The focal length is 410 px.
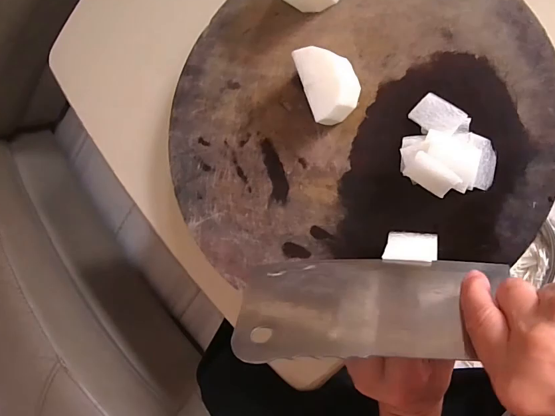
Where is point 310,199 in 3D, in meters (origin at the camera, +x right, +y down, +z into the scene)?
(0.023, -0.006, 0.297)

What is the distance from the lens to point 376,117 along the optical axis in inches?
10.80

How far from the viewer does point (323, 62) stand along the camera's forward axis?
0.254m

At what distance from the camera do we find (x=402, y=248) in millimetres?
255

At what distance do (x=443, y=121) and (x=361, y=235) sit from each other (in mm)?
96

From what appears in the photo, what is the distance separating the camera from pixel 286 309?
0.231 m

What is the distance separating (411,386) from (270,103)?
8.89 inches

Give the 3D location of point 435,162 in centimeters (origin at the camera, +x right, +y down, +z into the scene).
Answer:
(9.4, -3.0, 23.5)

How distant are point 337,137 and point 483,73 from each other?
0.110 metres

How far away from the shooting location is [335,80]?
0.252 metres

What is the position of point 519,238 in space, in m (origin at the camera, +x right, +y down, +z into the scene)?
(0.156, 0.016, 0.232)

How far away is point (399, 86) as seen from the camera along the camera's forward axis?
0.875 feet

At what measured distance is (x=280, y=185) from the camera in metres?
0.308

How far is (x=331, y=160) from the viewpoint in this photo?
0.288 m

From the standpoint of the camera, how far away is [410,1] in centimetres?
26.0
